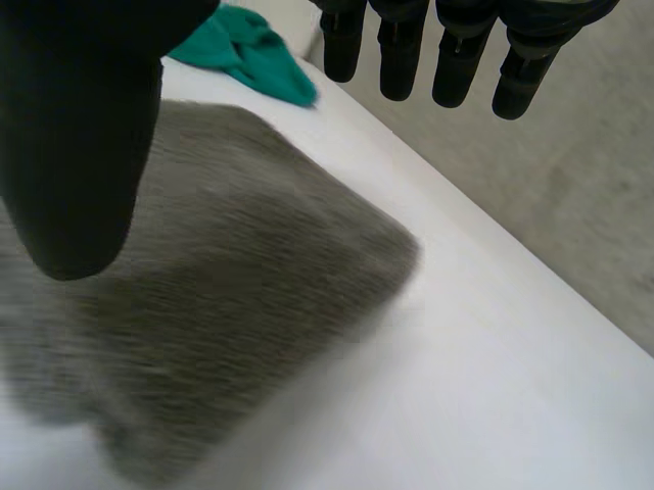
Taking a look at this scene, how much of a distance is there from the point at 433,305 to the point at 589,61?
494mm

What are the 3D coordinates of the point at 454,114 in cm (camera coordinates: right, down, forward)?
(23.2, -22.5, 71.1)

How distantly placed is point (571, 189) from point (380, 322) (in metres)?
0.48

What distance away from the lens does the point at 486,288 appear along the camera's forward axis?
0.41 metres

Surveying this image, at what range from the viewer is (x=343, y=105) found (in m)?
0.74

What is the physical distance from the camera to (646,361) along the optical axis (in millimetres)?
513

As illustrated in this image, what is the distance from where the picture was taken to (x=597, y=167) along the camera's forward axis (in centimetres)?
57.7

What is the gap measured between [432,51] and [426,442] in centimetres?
70.0

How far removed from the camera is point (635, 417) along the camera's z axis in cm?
36.6

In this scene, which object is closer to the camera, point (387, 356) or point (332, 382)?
point (332, 382)

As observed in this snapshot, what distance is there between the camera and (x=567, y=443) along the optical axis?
27.8cm

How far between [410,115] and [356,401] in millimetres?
661

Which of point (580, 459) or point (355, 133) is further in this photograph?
point (355, 133)

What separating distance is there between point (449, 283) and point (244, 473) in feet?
0.88

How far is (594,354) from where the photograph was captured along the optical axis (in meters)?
0.43

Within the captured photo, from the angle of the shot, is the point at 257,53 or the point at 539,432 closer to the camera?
the point at 539,432

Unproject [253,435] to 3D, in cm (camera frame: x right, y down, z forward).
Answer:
(-3.0, 8.3, 17.0)

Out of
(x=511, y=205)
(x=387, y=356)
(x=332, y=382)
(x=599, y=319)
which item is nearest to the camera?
(x=332, y=382)

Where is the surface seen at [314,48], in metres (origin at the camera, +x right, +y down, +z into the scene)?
(-0.021, -0.437, 0.906)

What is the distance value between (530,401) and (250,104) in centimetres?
40.9

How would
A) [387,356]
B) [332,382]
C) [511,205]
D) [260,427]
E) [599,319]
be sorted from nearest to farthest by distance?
1. [260,427]
2. [332,382]
3. [387,356]
4. [599,319]
5. [511,205]

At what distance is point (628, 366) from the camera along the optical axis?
463 millimetres

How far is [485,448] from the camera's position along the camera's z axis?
234mm
